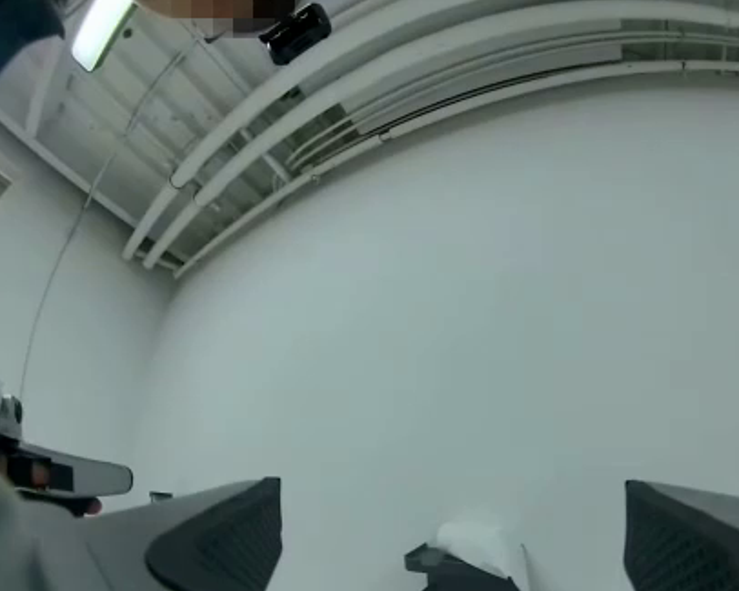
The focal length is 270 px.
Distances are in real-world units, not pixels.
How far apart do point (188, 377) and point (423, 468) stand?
1.245 metres

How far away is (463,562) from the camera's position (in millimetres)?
239

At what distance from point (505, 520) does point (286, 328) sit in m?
0.797

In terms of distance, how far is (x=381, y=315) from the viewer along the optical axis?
68.1cm

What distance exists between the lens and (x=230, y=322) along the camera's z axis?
1185mm

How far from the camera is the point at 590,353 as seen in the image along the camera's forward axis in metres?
0.358

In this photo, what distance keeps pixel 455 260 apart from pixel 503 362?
0.290 m

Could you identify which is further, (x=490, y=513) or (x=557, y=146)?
(x=557, y=146)

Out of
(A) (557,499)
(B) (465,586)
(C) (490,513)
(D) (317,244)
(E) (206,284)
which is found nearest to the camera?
(B) (465,586)

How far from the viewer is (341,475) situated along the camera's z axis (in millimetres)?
502

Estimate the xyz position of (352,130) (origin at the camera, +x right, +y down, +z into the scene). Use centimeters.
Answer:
(-10.5, -76.6, 125.0)

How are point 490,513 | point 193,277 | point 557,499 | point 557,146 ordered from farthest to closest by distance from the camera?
point 193,277 > point 557,146 > point 490,513 > point 557,499

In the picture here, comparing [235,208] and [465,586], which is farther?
[235,208]

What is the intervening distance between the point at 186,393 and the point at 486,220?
1.379 metres

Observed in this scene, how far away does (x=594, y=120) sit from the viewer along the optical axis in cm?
67.9

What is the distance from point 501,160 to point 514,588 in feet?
3.336

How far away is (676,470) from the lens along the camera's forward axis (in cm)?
18.2

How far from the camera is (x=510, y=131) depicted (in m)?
0.854

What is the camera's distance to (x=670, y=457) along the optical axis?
19.7cm

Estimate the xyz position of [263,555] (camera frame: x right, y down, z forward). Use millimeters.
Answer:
(-37, 73, 59)

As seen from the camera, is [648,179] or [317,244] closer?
[648,179]

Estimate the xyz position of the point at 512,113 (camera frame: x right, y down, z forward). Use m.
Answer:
(0.510, -0.749, 0.927)

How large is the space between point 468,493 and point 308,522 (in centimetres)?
37.4
